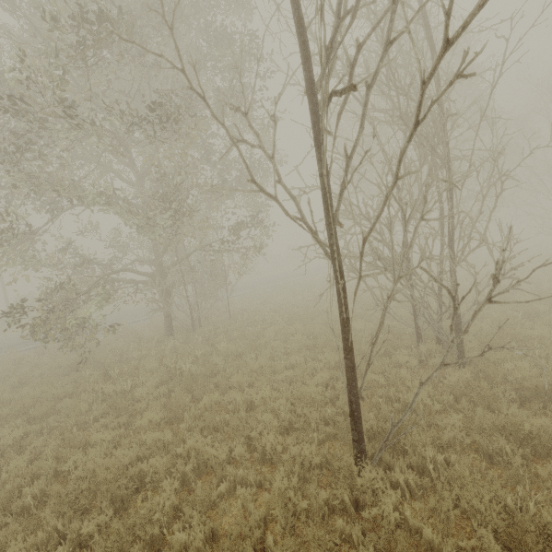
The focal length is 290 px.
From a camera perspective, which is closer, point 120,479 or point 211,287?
point 120,479

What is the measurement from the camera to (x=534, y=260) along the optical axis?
18.2 m

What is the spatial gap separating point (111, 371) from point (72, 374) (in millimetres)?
1763

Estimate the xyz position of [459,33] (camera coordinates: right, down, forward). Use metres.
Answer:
(0.99, -1.31, 1.61)

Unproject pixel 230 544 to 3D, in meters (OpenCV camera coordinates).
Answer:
(-0.55, 3.25, 3.58)

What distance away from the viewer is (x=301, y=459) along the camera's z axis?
475 cm

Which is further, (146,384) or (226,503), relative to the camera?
(146,384)

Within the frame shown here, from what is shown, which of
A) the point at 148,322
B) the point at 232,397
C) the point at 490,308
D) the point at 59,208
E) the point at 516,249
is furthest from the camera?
the point at 516,249

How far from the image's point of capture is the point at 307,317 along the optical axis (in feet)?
43.8

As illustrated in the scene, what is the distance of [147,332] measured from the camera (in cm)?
1517

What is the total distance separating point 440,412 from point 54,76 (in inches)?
428

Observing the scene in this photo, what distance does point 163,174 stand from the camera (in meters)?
10.2

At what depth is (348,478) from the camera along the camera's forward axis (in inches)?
171

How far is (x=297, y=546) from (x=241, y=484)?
166cm

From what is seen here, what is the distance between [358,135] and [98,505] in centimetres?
640

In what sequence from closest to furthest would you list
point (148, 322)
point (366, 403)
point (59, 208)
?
point (366, 403) → point (59, 208) → point (148, 322)

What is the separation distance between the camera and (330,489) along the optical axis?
4573mm

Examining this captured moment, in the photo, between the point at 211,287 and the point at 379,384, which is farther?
the point at 211,287

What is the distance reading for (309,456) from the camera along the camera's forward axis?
184 inches

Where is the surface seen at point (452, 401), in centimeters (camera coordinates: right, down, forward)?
(346, 247, 591)

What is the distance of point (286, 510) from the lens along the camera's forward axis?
404cm

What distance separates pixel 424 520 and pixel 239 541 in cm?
230
